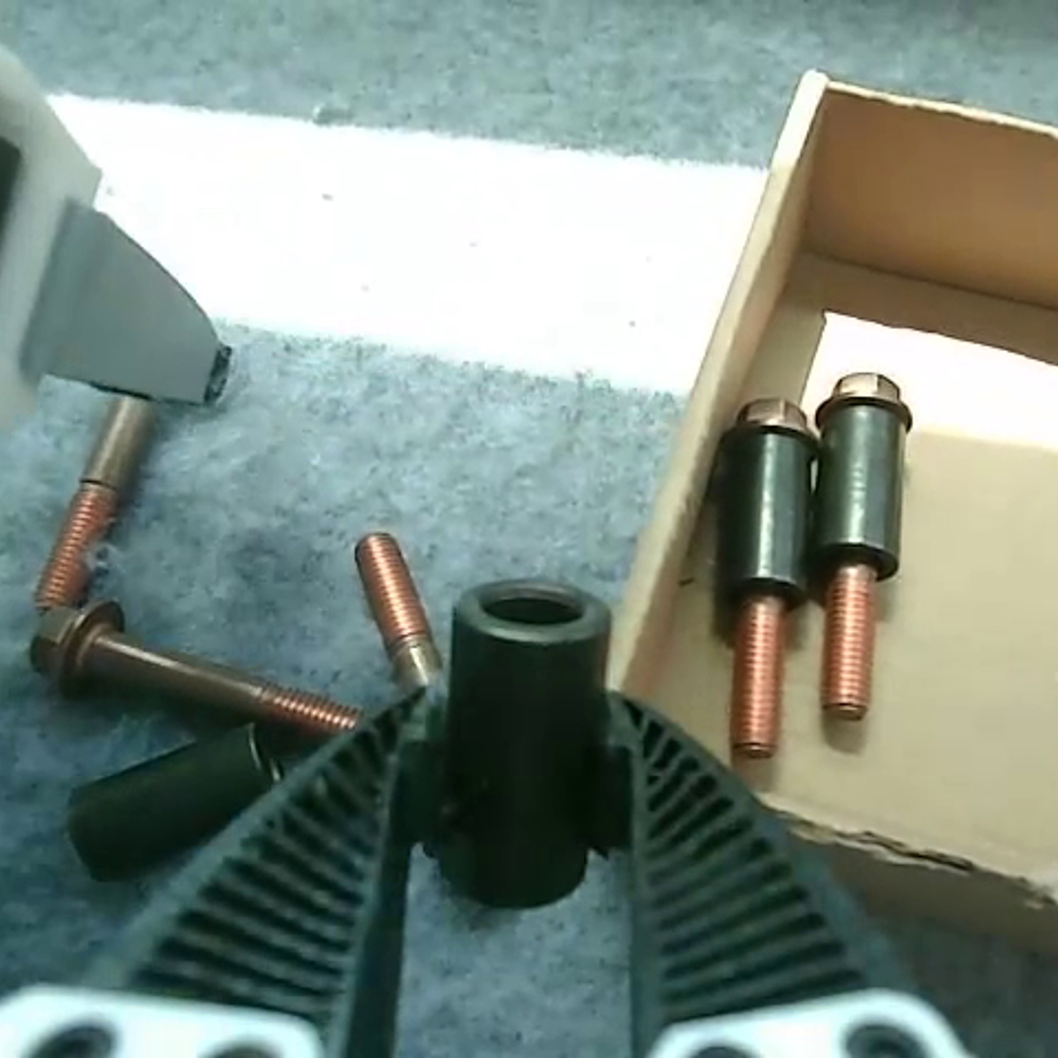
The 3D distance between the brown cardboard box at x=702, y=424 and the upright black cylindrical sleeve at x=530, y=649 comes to 8 cm.
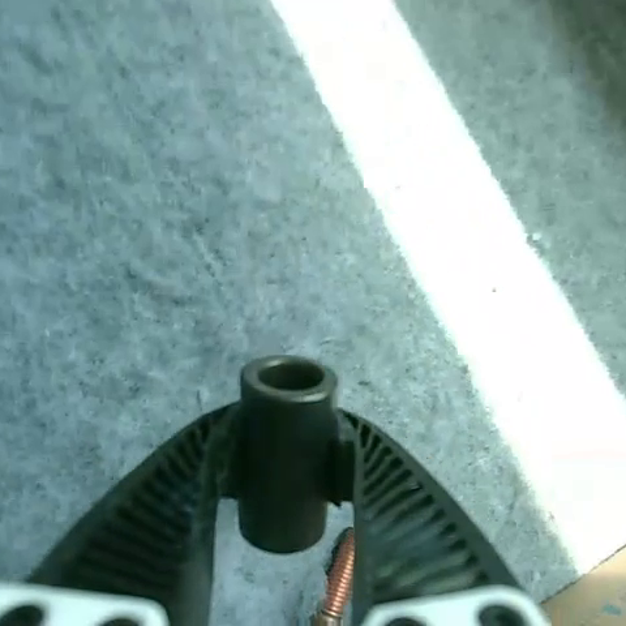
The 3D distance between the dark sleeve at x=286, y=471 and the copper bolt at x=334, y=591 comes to 10 cm.
